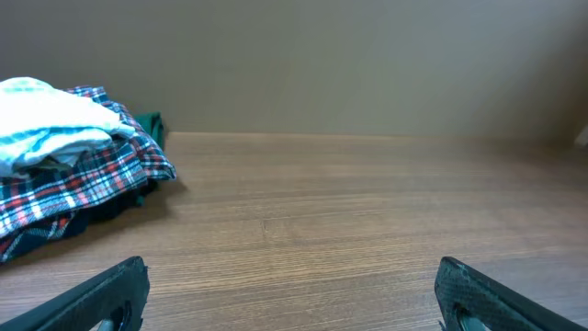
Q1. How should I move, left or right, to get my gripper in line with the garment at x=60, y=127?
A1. In the photo, the garment at x=60, y=127 is found to the left of the gripper.

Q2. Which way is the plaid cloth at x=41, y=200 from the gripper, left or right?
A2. Horizontally, the plaid cloth at x=41, y=200 is offset from the gripper to the left.

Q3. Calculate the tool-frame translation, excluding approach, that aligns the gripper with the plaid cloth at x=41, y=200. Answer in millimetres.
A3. The alignment correction needed for the plaid cloth at x=41, y=200 in the tool frame is 244 millimetres to the left and 83 millimetres down.

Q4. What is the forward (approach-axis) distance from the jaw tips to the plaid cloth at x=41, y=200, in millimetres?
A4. Counting only the direction the gripper points, the plaid cloth at x=41, y=200 is ahead of the jaw tips by 170 millimetres.

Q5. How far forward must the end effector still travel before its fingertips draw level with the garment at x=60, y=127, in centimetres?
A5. Looking down the gripper's axis, the fingertips are behind the garment at x=60, y=127 by 21.3 centimetres.

